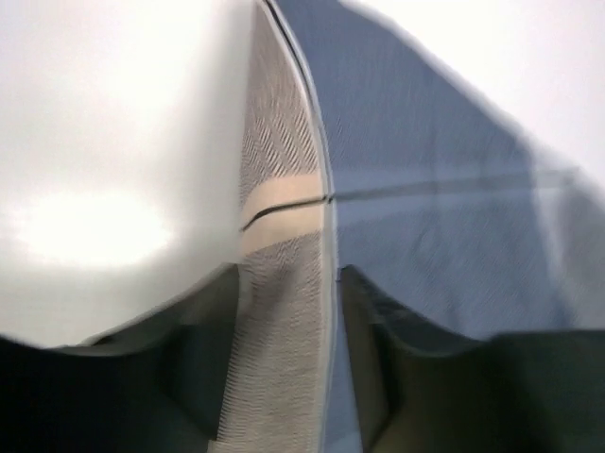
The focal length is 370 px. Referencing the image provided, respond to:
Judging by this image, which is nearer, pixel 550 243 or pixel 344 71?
pixel 344 71

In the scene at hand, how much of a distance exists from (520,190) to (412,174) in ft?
0.380

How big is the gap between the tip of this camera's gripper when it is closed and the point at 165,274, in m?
0.106

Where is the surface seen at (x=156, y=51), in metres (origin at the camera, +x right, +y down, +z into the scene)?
(-0.095, -0.115, 0.234)

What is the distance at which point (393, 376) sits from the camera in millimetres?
66

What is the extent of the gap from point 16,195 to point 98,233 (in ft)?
0.152

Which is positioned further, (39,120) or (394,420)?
(39,120)

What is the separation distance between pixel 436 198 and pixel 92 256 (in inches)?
9.34

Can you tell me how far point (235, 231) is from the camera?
237 millimetres

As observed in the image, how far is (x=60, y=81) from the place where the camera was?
0.702 feet

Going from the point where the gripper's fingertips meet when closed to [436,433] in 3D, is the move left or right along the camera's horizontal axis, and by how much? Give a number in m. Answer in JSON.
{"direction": "right", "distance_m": 0.025}

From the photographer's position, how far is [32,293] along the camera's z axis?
0.198 m

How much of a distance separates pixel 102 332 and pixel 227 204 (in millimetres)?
103

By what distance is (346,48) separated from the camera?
264 mm

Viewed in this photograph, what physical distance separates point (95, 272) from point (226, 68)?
0.154 meters

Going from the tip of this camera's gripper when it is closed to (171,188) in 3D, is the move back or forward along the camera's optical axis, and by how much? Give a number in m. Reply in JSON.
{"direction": "forward", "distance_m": 0.078}

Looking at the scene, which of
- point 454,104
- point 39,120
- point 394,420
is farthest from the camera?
point 454,104

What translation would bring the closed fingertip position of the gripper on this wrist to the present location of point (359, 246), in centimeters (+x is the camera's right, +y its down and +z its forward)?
(4.2, -0.6, 9.9)

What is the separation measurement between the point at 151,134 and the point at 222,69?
0.216 feet

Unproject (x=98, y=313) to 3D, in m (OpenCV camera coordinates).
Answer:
(-0.116, 0.046, 0.207)

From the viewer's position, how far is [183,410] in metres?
0.083

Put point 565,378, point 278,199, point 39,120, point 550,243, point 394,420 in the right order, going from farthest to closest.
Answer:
point 550,243 → point 39,120 → point 278,199 → point 394,420 → point 565,378

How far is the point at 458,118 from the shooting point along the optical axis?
0.978 feet

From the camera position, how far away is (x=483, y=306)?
0.288m

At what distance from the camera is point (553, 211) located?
32.8 cm

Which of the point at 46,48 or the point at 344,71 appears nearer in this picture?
the point at 46,48

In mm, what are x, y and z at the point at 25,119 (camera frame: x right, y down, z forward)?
(-159, -64, 207)
